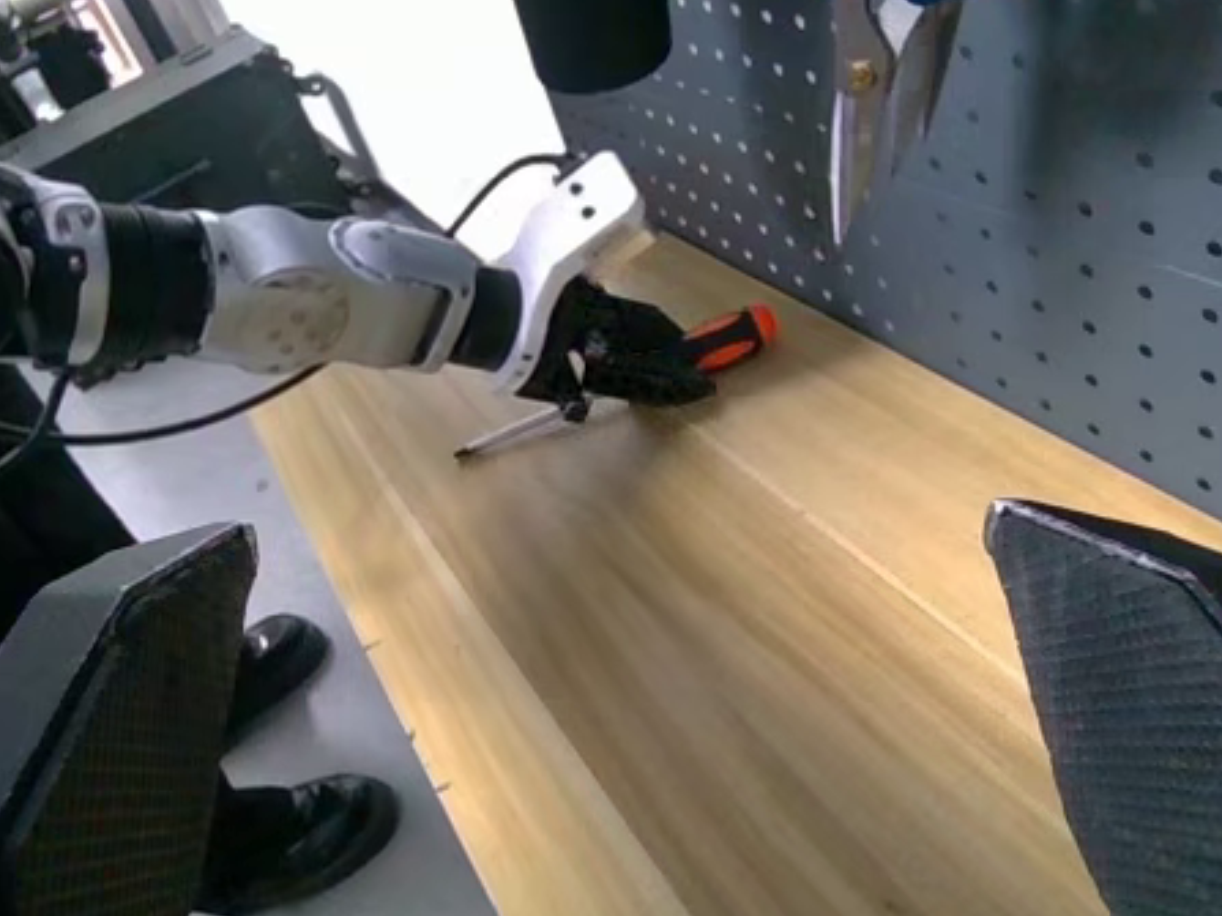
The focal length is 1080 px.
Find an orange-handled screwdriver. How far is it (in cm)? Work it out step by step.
Location: (739, 334)
Endpoints: (692, 358), (773, 317)
Apparent size = √((773 - 692)² + (358 - 317)²) = 91 px
Real size ≈ 4.8 cm
Depth = focal length × real size / apparent size = 1080 × 4.8 / 91 = 57.0 cm
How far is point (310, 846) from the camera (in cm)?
117.5
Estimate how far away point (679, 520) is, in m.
0.49
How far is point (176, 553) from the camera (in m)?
0.09
